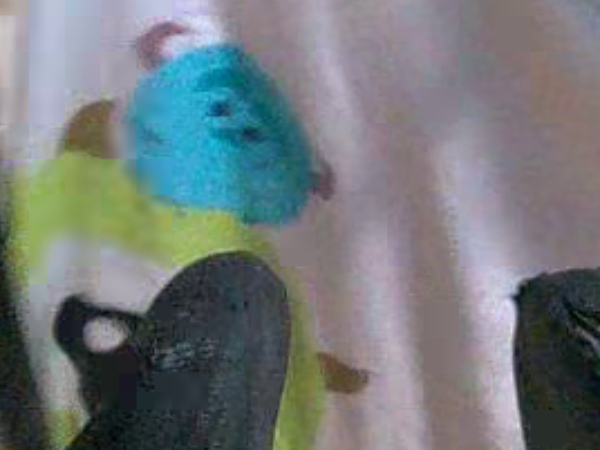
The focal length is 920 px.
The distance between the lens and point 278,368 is 88mm.
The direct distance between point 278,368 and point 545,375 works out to 25mm.
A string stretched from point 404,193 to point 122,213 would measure 130mm.
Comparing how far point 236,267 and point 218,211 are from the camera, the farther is point 218,211.
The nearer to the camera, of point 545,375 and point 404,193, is point 545,375.
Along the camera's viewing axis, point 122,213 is 399mm out.
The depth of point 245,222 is 383mm.
